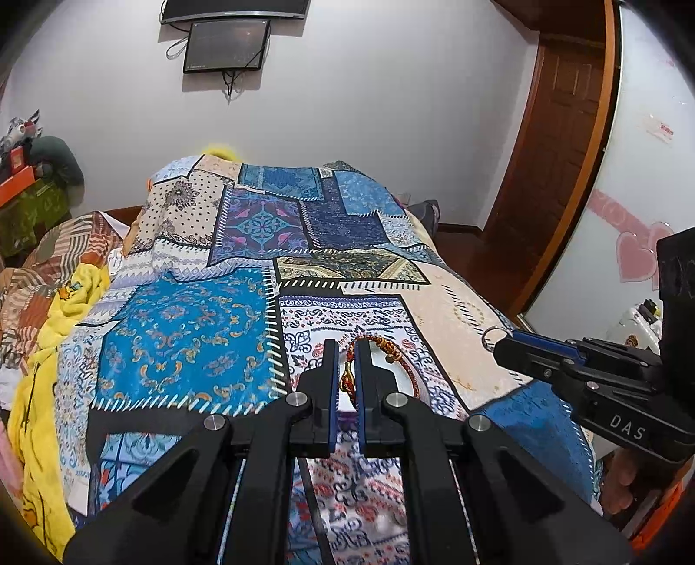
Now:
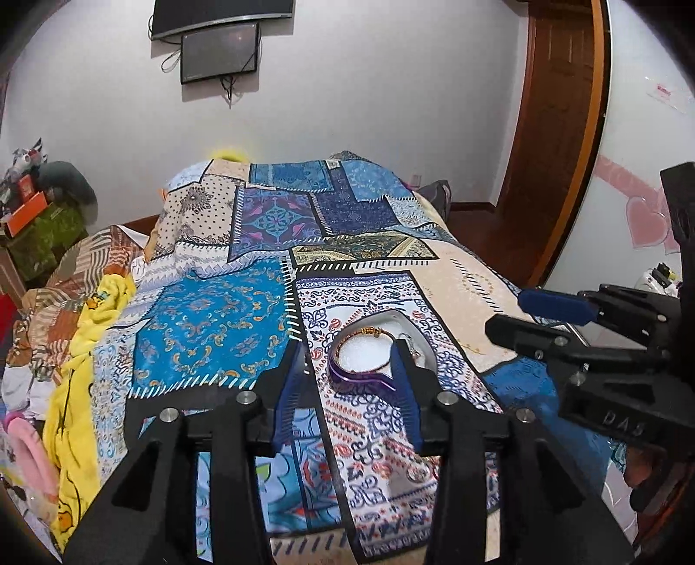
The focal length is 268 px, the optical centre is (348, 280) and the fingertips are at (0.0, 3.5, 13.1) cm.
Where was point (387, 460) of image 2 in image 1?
[372, 502]
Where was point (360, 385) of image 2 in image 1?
[345, 421]
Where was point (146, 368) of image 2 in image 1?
[111, 378]
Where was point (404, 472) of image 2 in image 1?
[390, 516]
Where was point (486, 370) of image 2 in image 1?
[477, 408]
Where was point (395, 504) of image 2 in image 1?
[380, 548]
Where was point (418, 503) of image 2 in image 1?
[404, 546]
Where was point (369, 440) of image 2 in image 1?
[353, 481]
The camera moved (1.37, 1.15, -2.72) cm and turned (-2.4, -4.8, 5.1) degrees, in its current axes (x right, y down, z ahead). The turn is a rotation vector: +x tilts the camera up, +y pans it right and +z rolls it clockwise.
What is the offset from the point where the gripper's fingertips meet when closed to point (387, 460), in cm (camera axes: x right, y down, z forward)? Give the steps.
Same point in image 1: (372, 502)
Lens distortion: too large to triangulate
Estimated depth ≈ 18.1 cm
Right of the camera ≈ 3.2 cm
Down from the camera ≈ 14.7 cm
Offset = (right, down, depth) - fingertips = (3.2, 14.7, 18.1) - (0.0, 3.5, 13.1) = (3.2, 11.2, 5.0) cm
Between the fingers? no
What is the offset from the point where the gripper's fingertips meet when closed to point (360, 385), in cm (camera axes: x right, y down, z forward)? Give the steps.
Same point in image 1: (345, 421)
Lens distortion: too large to triangulate
Estimated depth ≈ 22.0 cm
Right of the camera ≈ 1.0 cm
Down from the camera ≈ 9.2 cm
Offset = (right, down, depth) - fingertips = (1.0, 9.2, 22.0) - (0.0, 3.5, 13.1) = (1.0, 5.7, 8.9) cm
Between the fingers? no
